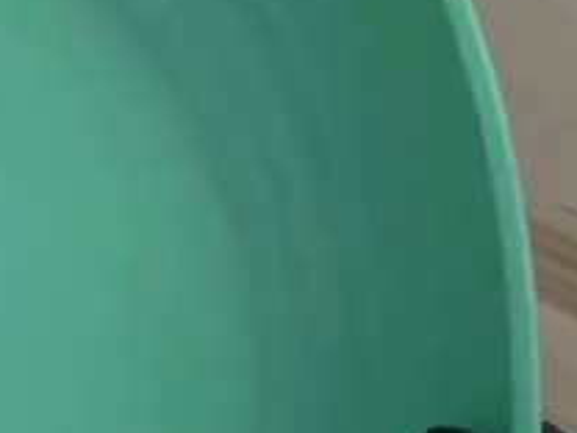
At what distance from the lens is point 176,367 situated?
0.131 meters

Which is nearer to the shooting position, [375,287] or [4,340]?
[375,287]

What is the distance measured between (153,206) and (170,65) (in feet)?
0.066

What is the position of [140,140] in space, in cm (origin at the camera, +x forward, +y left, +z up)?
(13.4, 2.1, 1.1)

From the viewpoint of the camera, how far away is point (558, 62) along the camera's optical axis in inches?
4.94

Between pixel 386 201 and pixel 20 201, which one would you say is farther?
pixel 20 201

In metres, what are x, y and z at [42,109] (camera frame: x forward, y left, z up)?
(0.138, 0.035, 0.015)

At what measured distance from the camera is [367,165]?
11.3 centimetres

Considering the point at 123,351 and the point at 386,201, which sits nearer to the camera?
the point at 386,201

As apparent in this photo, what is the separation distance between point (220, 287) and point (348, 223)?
24 millimetres

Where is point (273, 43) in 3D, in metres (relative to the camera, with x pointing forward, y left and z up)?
(0.121, 0.002, 0.022)

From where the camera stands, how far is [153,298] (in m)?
0.133

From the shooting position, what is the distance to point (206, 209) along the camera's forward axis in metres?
0.131

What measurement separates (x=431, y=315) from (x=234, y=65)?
45 millimetres

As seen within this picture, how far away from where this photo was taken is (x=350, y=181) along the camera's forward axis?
0.116m

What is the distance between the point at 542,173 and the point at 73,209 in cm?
6.8

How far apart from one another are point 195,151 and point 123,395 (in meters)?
0.037

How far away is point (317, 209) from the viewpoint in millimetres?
121

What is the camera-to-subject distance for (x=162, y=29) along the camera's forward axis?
0.132 metres

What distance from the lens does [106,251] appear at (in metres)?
0.135
